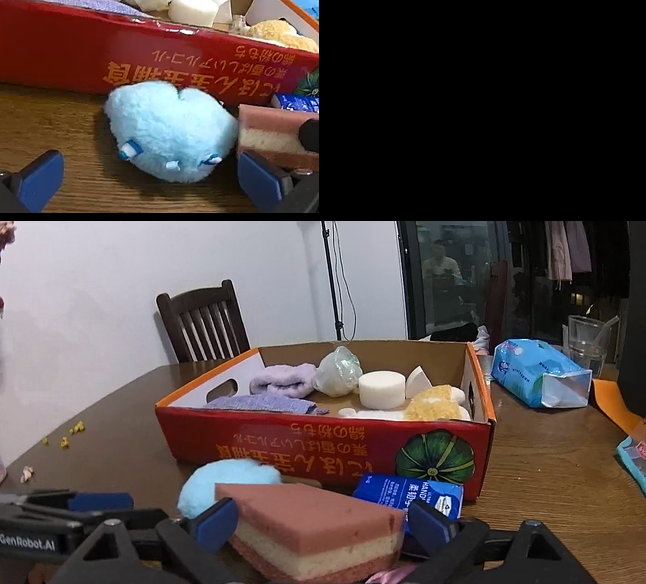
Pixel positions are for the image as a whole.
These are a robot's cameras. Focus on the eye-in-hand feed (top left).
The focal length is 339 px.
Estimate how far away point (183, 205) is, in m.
0.191
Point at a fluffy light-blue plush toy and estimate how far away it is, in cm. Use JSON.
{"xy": [170, 130], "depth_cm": 19.1}
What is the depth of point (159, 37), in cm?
23.3
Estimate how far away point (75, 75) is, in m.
0.241
